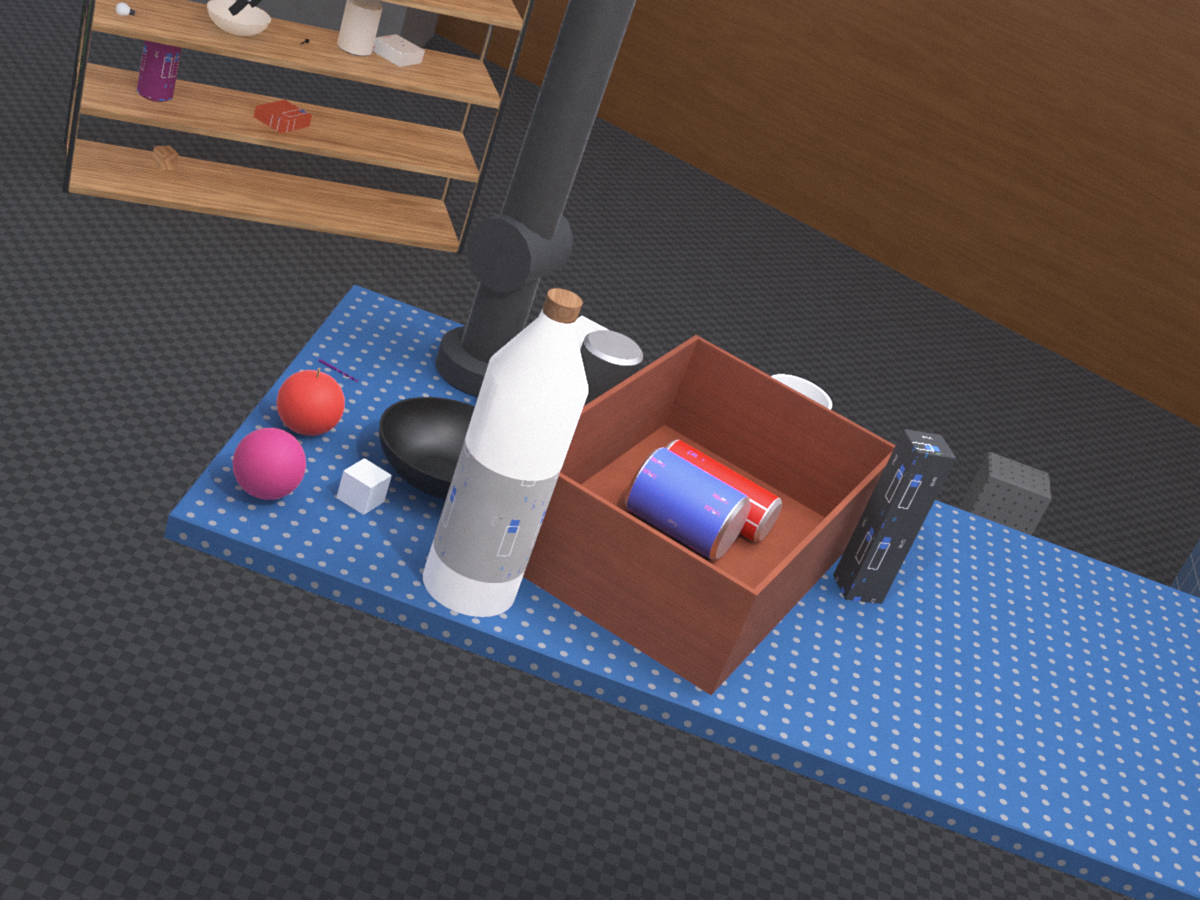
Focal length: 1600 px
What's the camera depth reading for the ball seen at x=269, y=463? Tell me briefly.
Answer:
Roughly 1.45 m from the viewpoint.
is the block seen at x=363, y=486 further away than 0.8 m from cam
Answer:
Yes
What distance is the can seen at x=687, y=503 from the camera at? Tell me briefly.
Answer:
1.60 m, roughly.
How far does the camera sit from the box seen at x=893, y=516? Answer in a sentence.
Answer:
Its depth is about 1.60 m.
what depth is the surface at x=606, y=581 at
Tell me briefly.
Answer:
About 1.47 m from the camera.
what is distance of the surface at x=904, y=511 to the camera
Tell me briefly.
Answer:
Around 1.60 m.
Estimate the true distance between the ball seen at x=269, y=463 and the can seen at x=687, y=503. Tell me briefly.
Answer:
roughly 0.42 m
